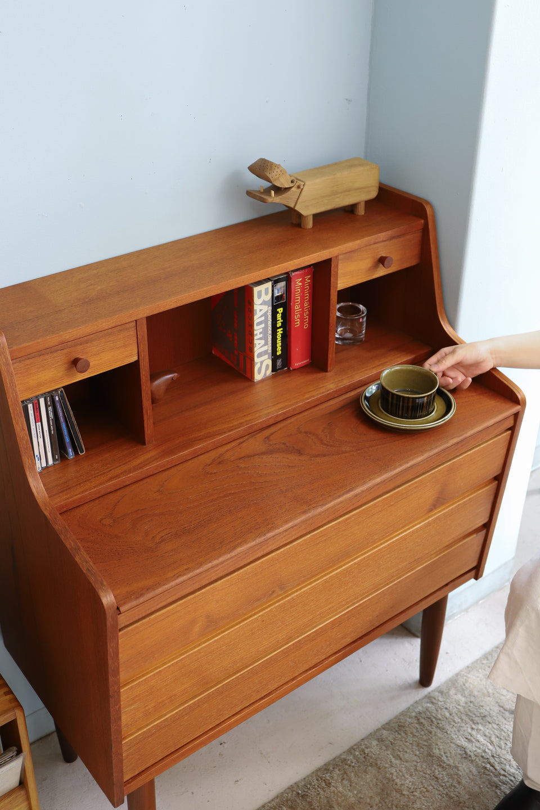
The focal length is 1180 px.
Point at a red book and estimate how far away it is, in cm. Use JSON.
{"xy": [300, 316], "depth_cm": 212.0}
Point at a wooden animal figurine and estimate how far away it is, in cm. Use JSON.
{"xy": [317, 186], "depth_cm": 210.8}
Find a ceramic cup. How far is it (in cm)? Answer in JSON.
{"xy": [408, 391], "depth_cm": 212.5}
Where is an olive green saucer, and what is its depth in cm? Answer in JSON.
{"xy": [407, 423], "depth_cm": 204.8}
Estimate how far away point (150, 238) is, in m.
2.050
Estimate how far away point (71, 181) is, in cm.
191.5
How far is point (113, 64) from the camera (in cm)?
189.1
